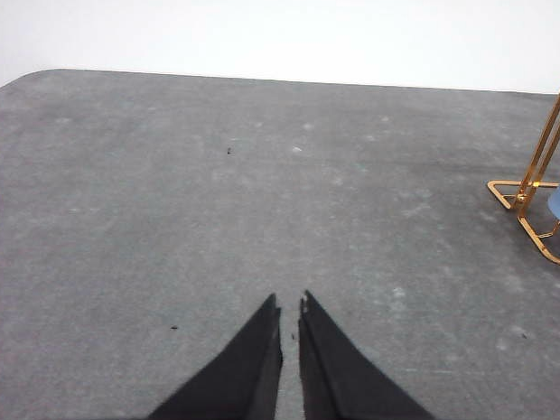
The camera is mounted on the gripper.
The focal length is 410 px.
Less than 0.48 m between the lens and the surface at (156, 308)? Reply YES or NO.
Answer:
YES.
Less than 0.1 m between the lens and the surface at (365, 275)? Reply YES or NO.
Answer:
NO.
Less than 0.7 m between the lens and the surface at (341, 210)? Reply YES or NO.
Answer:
YES.
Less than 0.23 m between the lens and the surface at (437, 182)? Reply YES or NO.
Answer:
NO.
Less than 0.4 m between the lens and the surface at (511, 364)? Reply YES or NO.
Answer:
YES.
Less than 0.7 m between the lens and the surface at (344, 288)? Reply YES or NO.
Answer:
YES.
